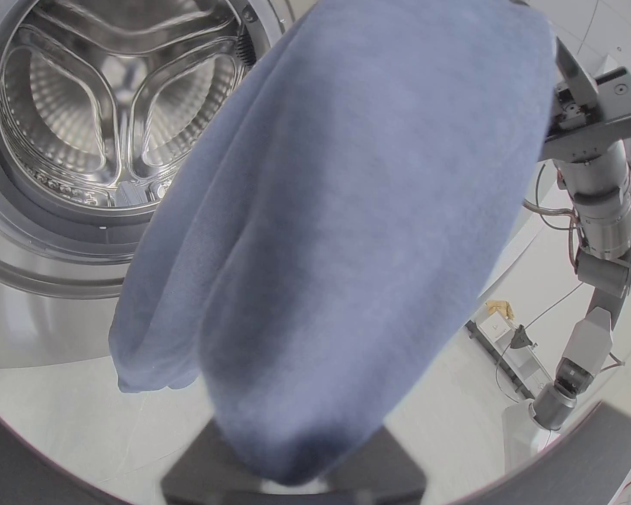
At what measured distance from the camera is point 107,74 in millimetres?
211

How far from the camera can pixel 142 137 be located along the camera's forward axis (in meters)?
0.356

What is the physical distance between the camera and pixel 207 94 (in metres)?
0.404

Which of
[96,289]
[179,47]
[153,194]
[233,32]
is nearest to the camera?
[96,289]

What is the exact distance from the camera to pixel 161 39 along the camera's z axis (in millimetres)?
234

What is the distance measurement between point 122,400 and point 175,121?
0.617m

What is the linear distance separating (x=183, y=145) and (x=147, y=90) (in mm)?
175

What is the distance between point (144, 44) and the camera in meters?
0.217

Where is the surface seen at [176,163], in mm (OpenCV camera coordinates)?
(-345, -220, 467)

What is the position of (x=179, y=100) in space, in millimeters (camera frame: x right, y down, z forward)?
(-288, -327, 359)

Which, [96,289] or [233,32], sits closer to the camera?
[96,289]

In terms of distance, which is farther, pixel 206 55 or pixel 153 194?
pixel 153 194

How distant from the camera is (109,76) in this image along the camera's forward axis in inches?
8.56

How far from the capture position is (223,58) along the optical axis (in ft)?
1.157

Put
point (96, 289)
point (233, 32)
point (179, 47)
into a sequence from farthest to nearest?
point (233, 32) → point (179, 47) → point (96, 289)

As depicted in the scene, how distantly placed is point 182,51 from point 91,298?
462 millimetres

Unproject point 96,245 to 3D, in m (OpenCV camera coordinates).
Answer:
(-0.252, -0.002, 0.187)

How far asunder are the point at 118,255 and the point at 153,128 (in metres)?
0.330

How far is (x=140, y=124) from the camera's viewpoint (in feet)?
1.074

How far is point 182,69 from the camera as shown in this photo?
30.7cm

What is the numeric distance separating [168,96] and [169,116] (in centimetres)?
5.1

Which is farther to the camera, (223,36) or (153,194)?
(153,194)

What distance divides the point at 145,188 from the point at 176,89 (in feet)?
0.803
